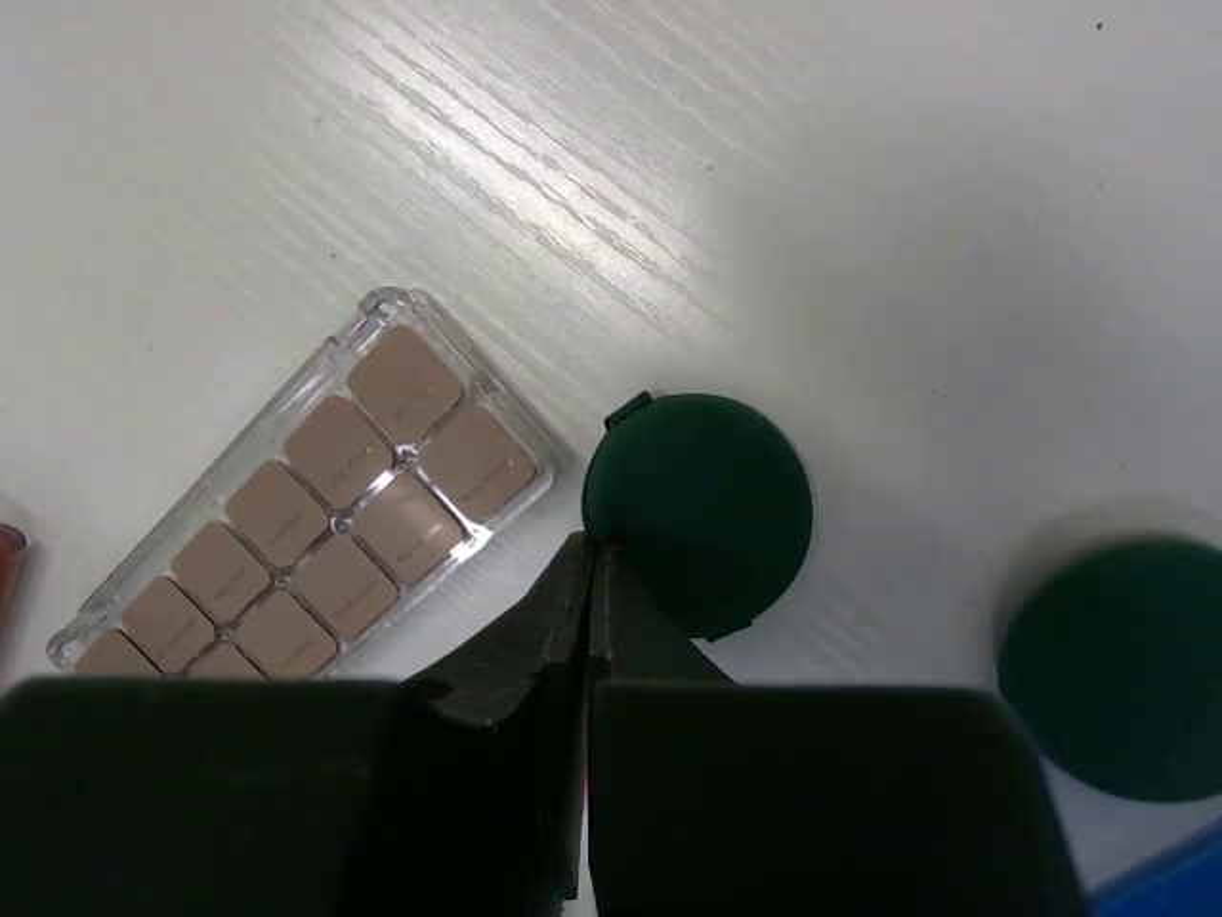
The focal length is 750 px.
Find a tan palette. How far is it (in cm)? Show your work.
Location: (384, 467)
Edges: (221, 459), (387, 620)
Size in the image = √((387 − 221)² + (620 − 459)²) = 231 px
True size ≈ 5.1 cm
Distance = focal length × true size ÷ size in the image = 750 × 5.1 ÷ 231 = 16.6 cm
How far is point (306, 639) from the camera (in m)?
0.165
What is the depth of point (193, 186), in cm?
15.4
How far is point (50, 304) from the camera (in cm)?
16.5
